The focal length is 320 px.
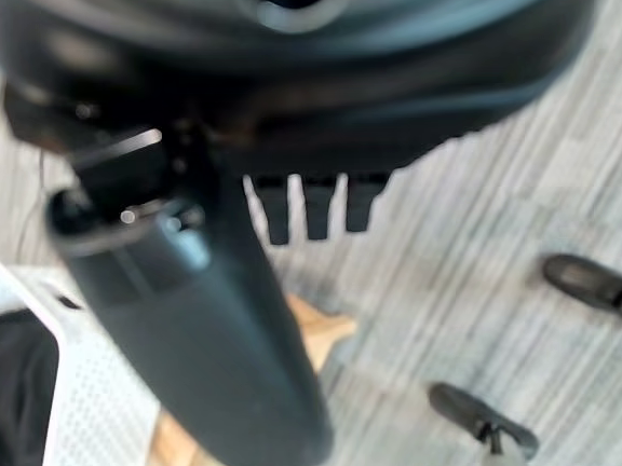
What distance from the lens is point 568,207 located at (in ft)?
1.691

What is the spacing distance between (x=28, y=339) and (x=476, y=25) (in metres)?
0.575

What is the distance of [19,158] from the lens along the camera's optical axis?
129.5cm

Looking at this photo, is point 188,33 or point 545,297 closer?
point 188,33

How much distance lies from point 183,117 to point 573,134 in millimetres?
651

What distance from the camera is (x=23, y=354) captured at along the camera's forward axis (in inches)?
16.55

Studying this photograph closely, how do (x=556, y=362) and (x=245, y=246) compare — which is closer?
(x=245, y=246)

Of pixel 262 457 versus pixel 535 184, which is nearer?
pixel 262 457

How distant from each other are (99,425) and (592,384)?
700mm

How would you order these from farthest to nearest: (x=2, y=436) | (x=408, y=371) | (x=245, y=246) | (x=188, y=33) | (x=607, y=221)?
(x=408, y=371) → (x=607, y=221) → (x=2, y=436) → (x=245, y=246) → (x=188, y=33)

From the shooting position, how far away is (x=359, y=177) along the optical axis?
11.1 cm

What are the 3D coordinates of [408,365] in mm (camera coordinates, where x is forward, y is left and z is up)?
(621, -191, -259)

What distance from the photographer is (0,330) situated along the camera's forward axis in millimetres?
438

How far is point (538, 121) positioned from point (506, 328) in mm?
350

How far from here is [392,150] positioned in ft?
0.200

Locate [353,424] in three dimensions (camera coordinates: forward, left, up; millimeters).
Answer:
(670, -91, -407)

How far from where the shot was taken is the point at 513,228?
0.549 meters

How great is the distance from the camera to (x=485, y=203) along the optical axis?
22.47 inches

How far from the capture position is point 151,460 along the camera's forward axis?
1.443 ft

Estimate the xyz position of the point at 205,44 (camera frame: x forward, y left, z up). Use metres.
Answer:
(0.044, 0.014, 0.024)

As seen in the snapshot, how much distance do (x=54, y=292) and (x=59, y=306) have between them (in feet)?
0.118

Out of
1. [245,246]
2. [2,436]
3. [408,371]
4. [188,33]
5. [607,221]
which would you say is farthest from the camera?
[408,371]

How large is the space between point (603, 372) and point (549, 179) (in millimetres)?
314
